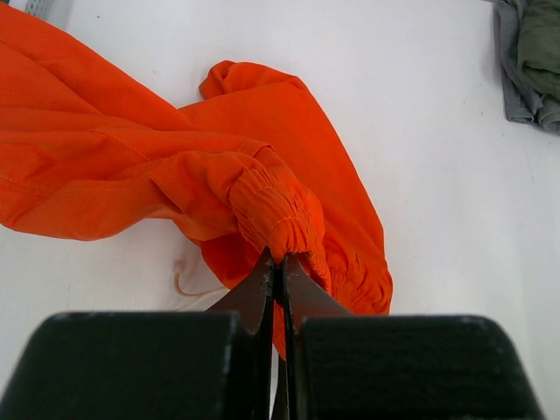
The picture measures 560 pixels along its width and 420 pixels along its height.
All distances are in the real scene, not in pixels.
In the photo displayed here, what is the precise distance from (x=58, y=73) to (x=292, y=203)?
29.5 centimetres

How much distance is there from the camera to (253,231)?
6.28 inches

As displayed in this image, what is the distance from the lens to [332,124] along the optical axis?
0.486 metres

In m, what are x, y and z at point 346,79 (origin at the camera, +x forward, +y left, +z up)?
(0.510, -0.103, 0.189)

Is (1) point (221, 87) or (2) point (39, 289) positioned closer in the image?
(2) point (39, 289)

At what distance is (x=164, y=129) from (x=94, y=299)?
0.664 ft

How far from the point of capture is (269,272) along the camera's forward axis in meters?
0.111

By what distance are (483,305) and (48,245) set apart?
1.801 feet

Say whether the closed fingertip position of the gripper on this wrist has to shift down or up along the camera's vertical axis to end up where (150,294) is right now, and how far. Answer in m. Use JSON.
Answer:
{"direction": "down", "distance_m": 0.082}

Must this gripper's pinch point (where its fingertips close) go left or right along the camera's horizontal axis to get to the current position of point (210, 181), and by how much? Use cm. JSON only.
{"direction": "left", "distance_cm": 3.5}

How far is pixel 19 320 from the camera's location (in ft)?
1.172

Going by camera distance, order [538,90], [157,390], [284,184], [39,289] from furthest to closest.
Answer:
[538,90] > [39,289] > [284,184] > [157,390]

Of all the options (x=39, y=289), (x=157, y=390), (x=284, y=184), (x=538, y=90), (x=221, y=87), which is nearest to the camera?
(x=157, y=390)

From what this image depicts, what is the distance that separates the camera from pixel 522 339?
0.458 m

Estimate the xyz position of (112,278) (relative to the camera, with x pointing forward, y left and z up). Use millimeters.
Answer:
(384, 185, -81)

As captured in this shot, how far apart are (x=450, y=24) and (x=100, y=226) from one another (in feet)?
2.044

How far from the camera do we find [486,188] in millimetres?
508

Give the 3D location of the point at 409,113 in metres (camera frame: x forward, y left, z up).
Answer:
(0.517, -0.201, 0.141)

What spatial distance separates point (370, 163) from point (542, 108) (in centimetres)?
30.0

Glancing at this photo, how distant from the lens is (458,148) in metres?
0.517

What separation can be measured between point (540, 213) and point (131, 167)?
1.877 ft

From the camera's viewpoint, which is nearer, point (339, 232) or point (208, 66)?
point (339, 232)

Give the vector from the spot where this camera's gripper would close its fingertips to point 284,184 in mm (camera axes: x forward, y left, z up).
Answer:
(21, -6, 29)

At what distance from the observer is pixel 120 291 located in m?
0.382

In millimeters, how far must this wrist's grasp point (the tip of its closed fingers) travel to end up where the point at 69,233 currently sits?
197

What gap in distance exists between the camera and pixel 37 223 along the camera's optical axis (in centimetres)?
27.1

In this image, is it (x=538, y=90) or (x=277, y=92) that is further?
(x=538, y=90)
